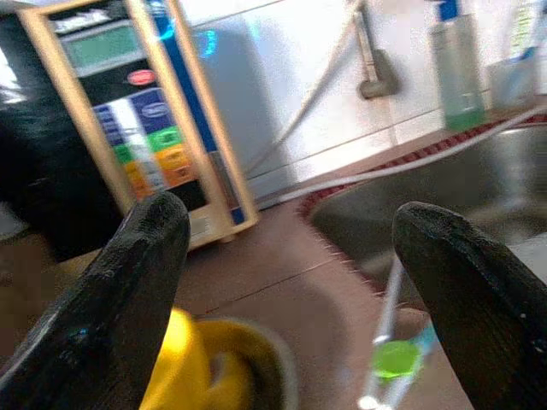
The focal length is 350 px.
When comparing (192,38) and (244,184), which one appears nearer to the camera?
(192,38)

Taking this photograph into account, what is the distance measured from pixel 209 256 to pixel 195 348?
0.23 m

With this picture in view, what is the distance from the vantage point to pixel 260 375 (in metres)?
0.20

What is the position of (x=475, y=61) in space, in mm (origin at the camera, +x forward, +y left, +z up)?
(535, -312, 230)

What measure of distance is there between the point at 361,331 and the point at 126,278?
0.20 m

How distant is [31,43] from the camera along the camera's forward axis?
301mm

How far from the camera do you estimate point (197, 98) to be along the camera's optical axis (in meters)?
0.35

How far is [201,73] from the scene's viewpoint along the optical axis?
1.129 ft

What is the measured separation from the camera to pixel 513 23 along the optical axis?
22.62 inches

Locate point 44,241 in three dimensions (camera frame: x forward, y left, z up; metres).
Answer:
(0.325, 0.220, -0.032)

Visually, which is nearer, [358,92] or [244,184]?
[244,184]

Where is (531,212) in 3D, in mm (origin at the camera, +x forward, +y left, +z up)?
(528, -392, -7)

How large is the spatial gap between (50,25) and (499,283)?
38.0 centimetres

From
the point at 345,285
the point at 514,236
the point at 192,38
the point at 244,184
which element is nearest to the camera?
the point at 345,285

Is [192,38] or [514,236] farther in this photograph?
[514,236]

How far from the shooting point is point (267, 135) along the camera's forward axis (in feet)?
1.77

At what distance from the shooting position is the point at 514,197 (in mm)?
542

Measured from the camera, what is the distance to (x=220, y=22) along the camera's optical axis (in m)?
0.49

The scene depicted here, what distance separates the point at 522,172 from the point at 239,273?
1.541 ft

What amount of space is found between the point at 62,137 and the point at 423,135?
1.770 ft

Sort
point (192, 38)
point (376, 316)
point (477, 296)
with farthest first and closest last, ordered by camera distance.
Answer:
1. point (192, 38)
2. point (376, 316)
3. point (477, 296)

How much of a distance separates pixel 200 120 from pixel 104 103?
0.09m

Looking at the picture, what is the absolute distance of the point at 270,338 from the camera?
0.693ft
